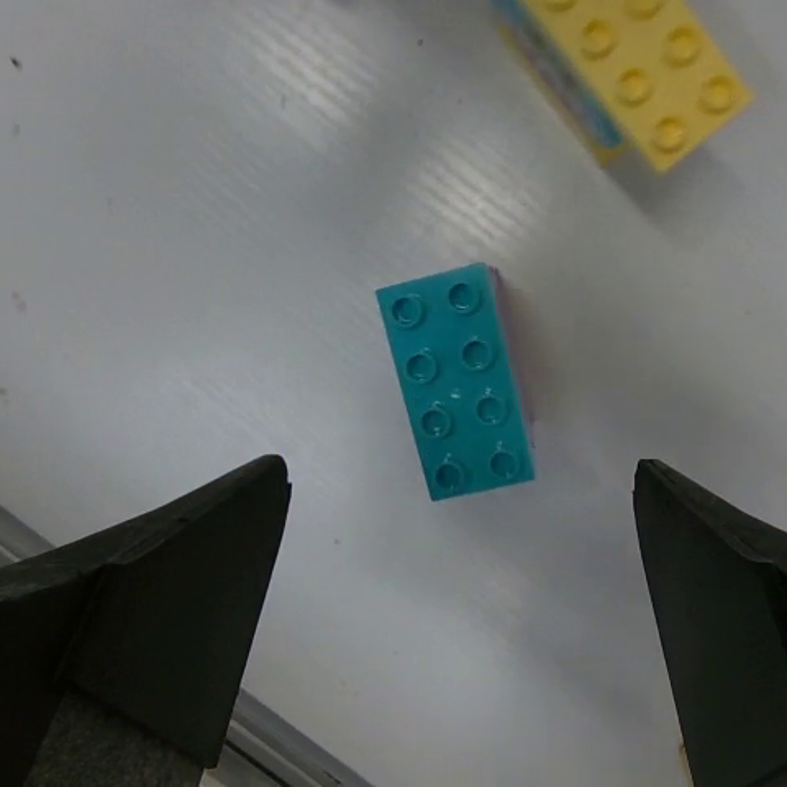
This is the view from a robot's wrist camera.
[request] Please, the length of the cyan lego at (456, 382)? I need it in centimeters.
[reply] Around 6.2 cm
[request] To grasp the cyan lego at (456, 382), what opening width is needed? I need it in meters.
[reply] Around 0.031 m
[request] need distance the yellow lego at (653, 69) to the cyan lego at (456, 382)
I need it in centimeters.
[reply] Around 10.0 cm
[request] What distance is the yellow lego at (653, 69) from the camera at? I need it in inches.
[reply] Around 6.8 in
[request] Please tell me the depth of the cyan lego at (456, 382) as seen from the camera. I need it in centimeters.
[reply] Around 18.0 cm
